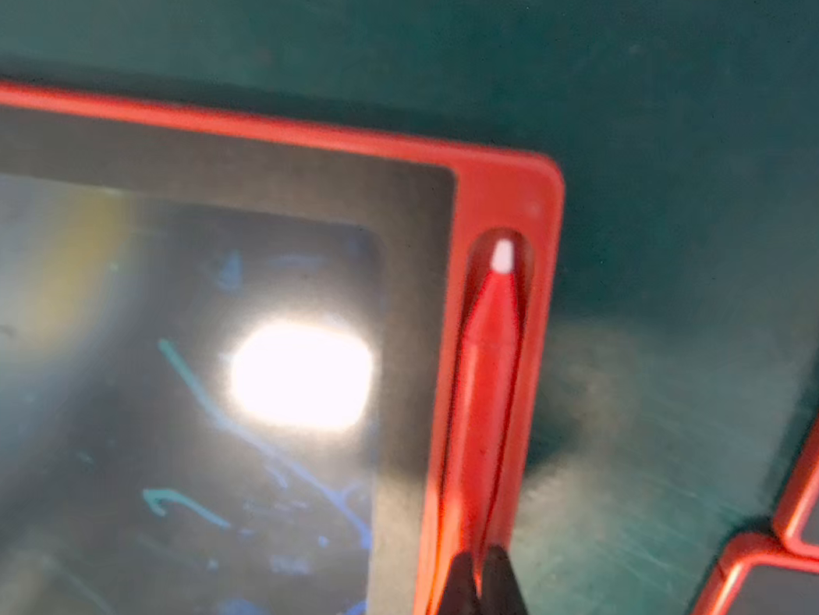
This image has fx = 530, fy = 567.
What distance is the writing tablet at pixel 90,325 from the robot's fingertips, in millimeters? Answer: Close to 81 millimeters.
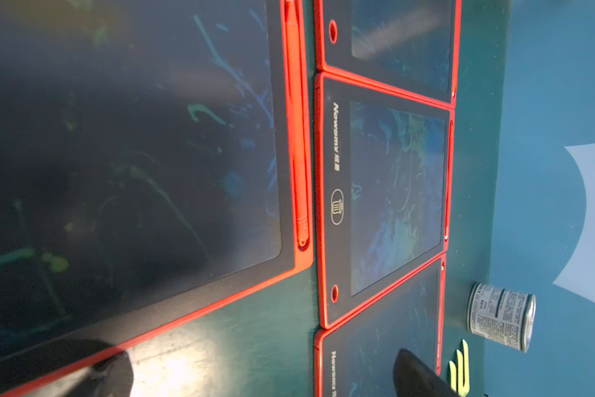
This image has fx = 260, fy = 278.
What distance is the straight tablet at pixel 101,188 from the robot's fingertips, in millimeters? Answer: Close to 77 millimeters.
